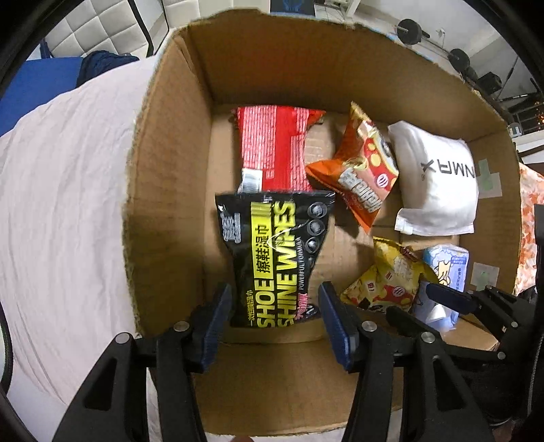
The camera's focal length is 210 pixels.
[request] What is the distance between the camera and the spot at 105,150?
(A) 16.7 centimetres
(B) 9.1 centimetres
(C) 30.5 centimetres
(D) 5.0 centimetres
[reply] (A) 16.7 centimetres
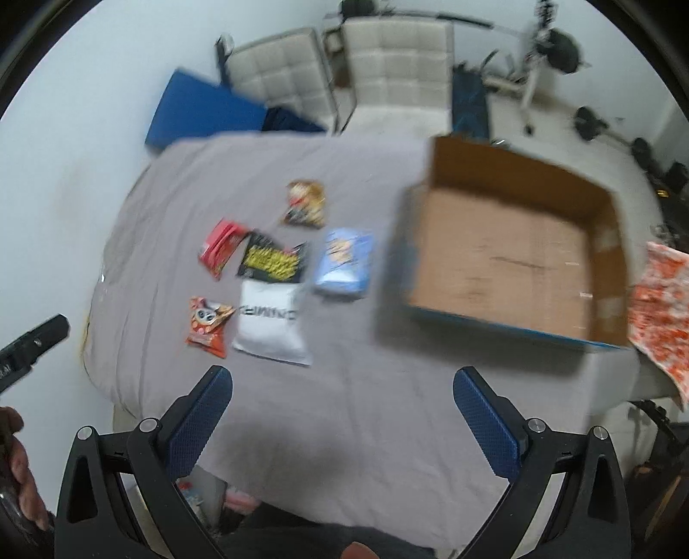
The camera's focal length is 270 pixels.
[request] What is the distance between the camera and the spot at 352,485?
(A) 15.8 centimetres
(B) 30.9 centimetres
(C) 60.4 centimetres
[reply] (B) 30.9 centimetres
